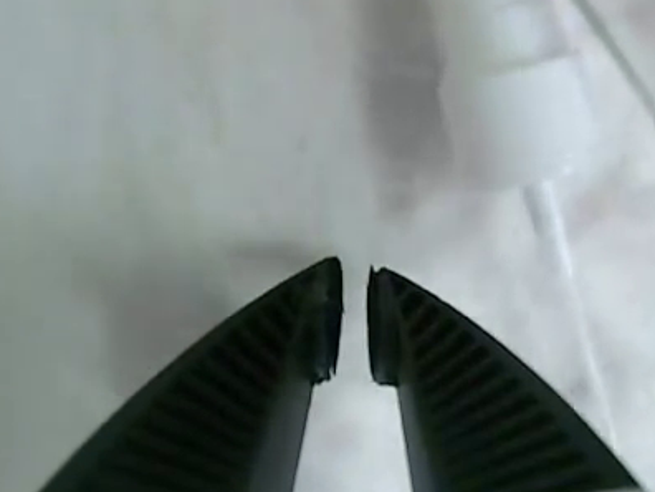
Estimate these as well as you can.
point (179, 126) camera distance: 13.0 centimetres
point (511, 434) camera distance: 9.4 centimetres
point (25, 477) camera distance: 14.5 centimetres
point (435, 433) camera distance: 9.6 centimetres
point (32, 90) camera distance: 13.0 centimetres
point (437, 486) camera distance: 8.8 centimetres
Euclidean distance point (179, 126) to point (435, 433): 6.9 centimetres
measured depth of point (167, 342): 13.9 centimetres
